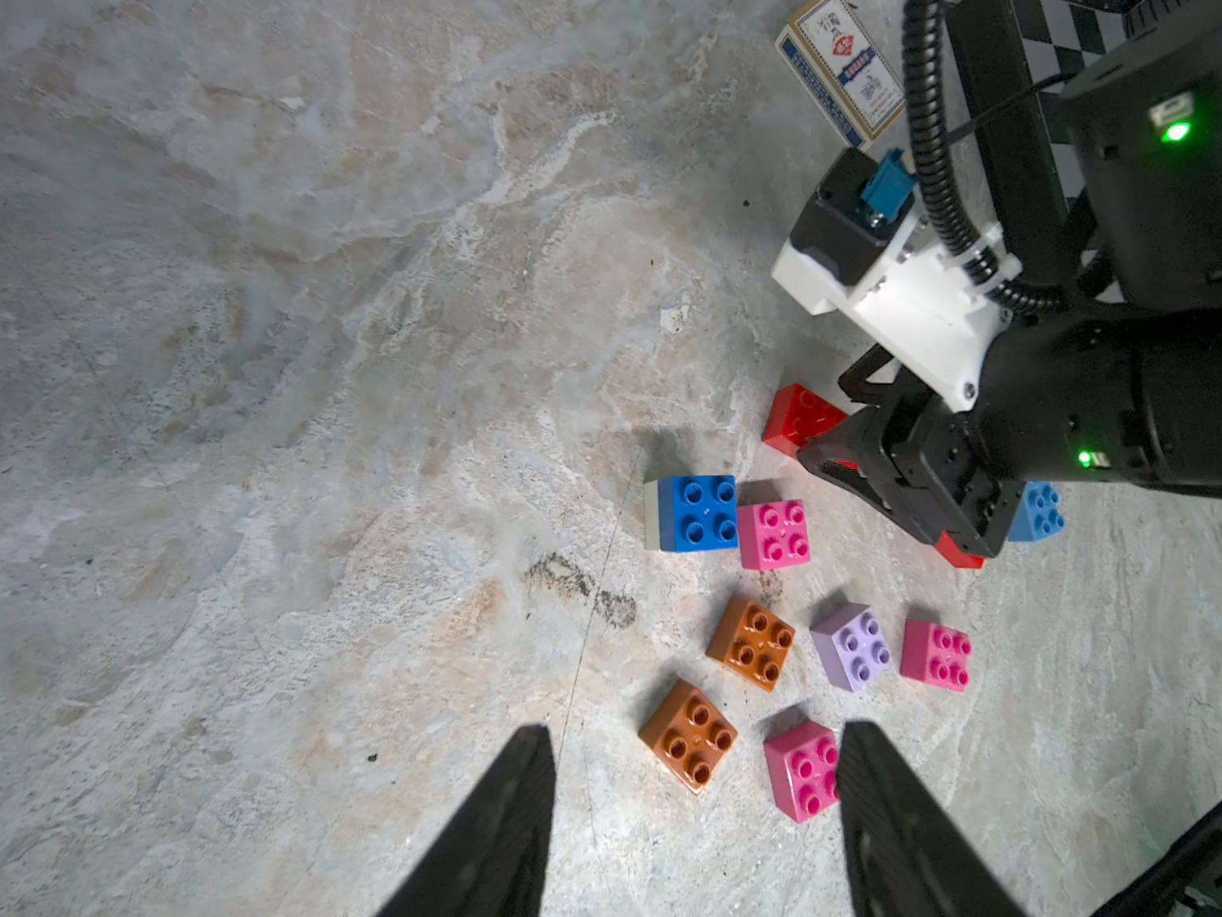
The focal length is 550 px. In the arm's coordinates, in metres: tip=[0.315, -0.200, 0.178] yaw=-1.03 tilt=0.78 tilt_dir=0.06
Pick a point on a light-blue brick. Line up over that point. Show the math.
Light-blue brick: pixel (1040, 513)
Spot straight below the gripper: (535, 632)
Gap right in the picture ≈ 0.344 m
Gap up in the picture ≈ 0.057 m
Picture right, in the arm's axes = (cos(yaw), sin(yaw)) = (cos(-1.03), sin(-1.03)) = (0.515, -0.857)
Picture up, in the arm's axes = (-sin(yaw), cos(yaw)) = (0.857, 0.515)
Move = gap right × picture right + gap up × picture up = 0.344 × (0.515, -0.857) + 0.057 × (0.857, 0.515) = (0.226, -0.265) m
Goal = tip + move = (0.315, -0.200) + (0.226, -0.265) = (0.541, -0.465) m
Length of the move = √(0.226² + (-0.265)²) = 0.348 m
Lined up to begin with (within 0.02 m)? 0.348 ≥ 0.02, so no
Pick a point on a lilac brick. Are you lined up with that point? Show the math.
Lilac brick: pixel (850, 646)
Spot straight below the gripper: (535, 632)
Gap right in the picture ≈ 0.163 m
Gap up in the picture ≈ -0.015 m
Picture right, in the arm's axes = (cos(yaw), sin(yaw)) = (cos(-1.03), sin(-1.03)) = (0.515, -0.857)
Picture up, in the arm's axes = (-sin(yaw), cos(yaw)) = (0.857, 0.515)
Move = gap right × picture right + gap up × picture up = 0.163 × (0.515, -0.857) + (-0.015) × (0.857, 0.515) = (0.071, -0.147) m
Goal = tip + move = (0.315, -0.200) + (0.071, -0.147) = (0.386, -0.347) m
Length of the move = √(0.071² + (-0.147)²) = 0.163 m
Lined up (within 0.02 m)? 0.163 ≥ 0.02, so no
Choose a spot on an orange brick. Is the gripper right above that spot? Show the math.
Orange brick: pixel (689, 735)
Spot straight below the gripper: (535, 632)
Gap right in the picture ≈ 0.068 m
Gap up in the picture ≈ -0.044 m
Picture right, in the arm's axes = (cos(yaw), sin(yaw)) = (cos(-1.03), sin(-1.03)) = (0.515, -0.857)
Picture up, in the arm's axes = (-sin(yaw), cos(yaw)) = (0.857, 0.515)
Move = gap right × picture right + gap up × picture up = 0.068 × (0.515, -0.857) + (-0.044) × (0.857, 0.515) = (-0.003, -0.081) m
Goal = tip + move = (0.315, -0.200) + (-0.003, -0.081) = (0.312, -0.281) m
Length of the move = √((-0.003)² + (-0.081)²) = 0.081 m
Lined up (within 0.02 m)? 0.081 ≥ 0.02, so no
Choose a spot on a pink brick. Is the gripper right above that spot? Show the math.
Pink brick: pixel (802, 770)
Spot straight below the gripper: (535, 632)
Gap right in the picture ≈ 0.131 m
Gap up in the picture ≈ -0.068 m
Picture right, in the arm's axes = (cos(yaw), sin(yaw)) = (cos(-1.03), sin(-1.03)) = (0.515, -0.857)
Picture up, in the arm's axes = (-sin(yaw), cos(yaw)) = (0.857, 0.515)
Move = gap right × picture right + gap up × picture up = 0.131 × (0.515, -0.857) + (-0.068) × (0.857, 0.515) = (0.009, -0.147) m
Goal = tip + move = (0.315, -0.200) + (0.009, -0.147) = (0.324, -0.347) m
Length of the move = √(0.009² + (-0.147)²) = 0.147 m
Lined up (within 0.02 m)? 0.147 ≥ 0.02, so no
